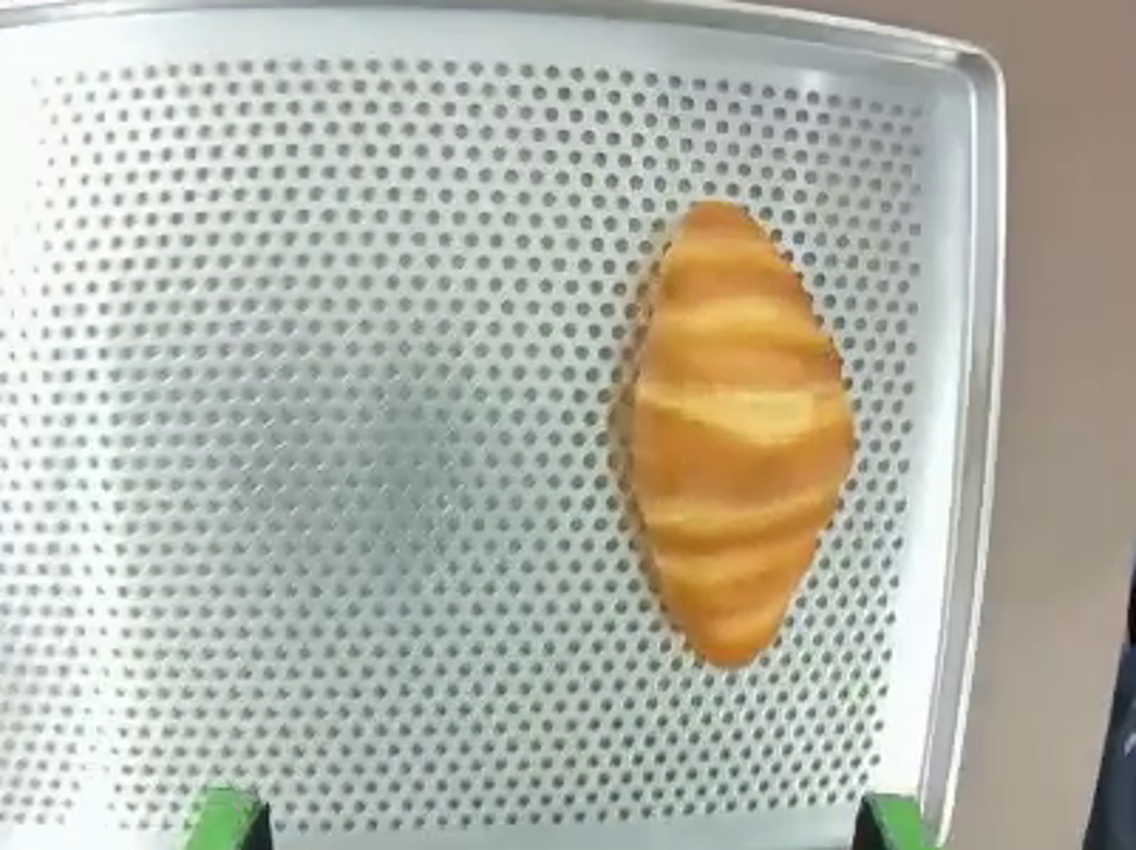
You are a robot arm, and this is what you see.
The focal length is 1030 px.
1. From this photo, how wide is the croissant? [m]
about 0.072 metres
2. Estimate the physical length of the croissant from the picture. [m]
about 0.130 metres
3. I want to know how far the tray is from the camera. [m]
about 0.314 metres
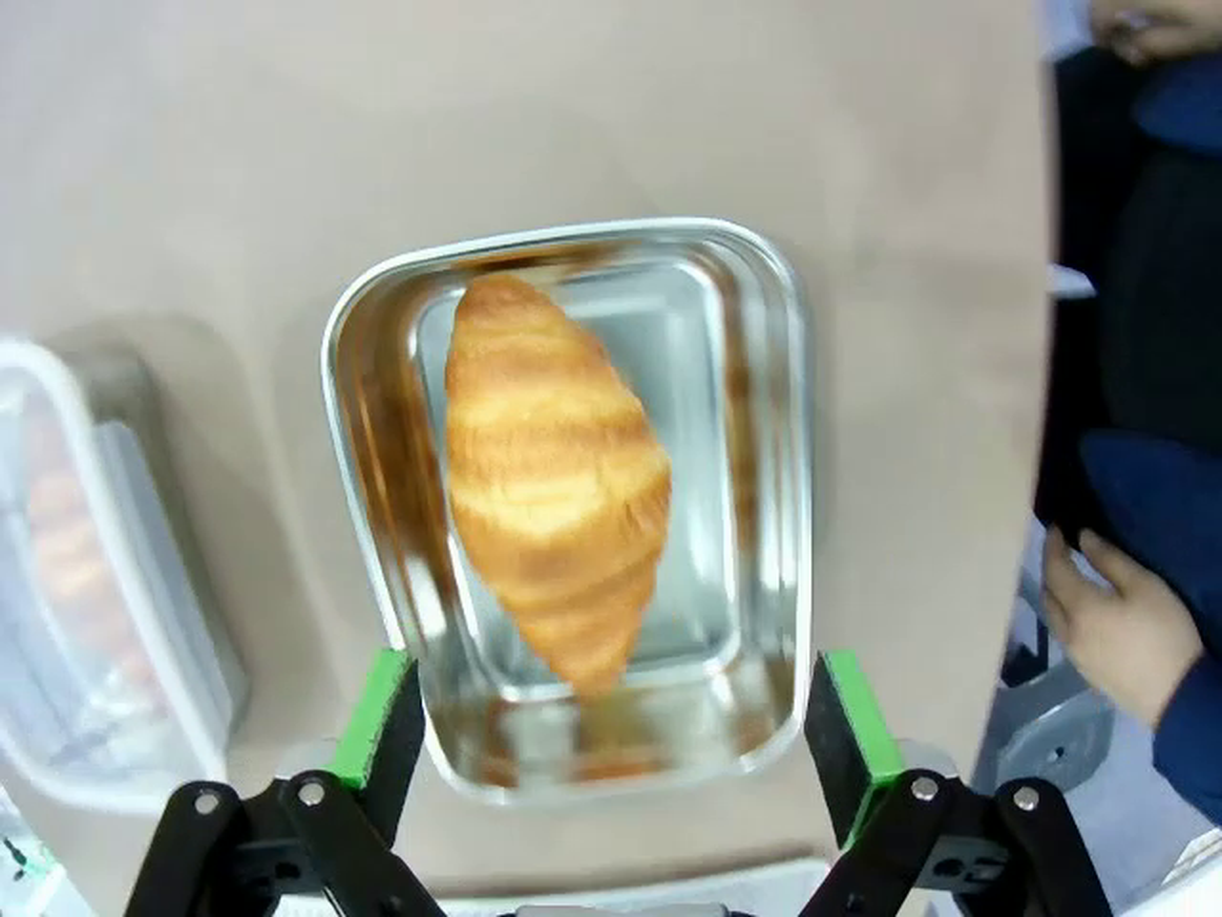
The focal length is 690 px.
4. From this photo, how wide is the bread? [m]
about 0.067 metres
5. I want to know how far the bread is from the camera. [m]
about 0.191 metres
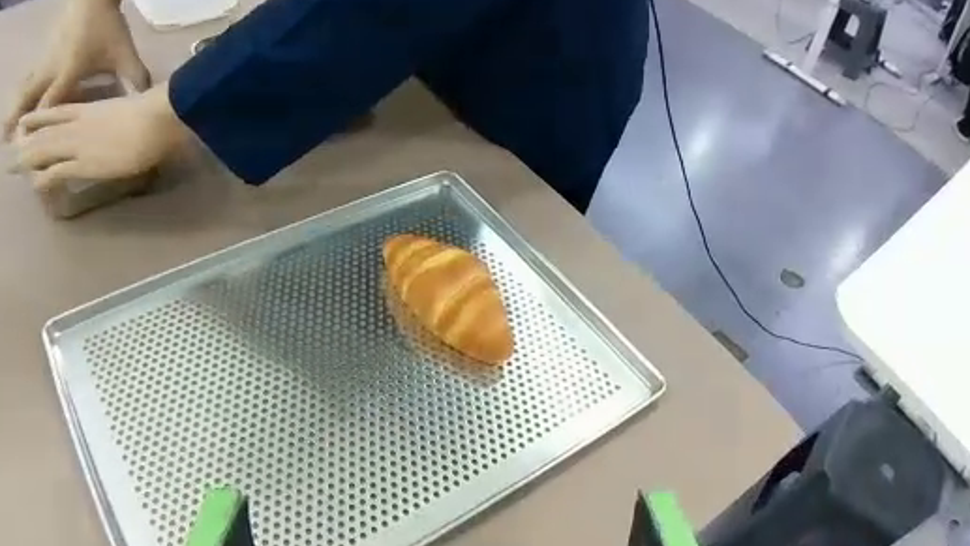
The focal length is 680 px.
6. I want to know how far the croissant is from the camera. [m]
about 0.506 metres
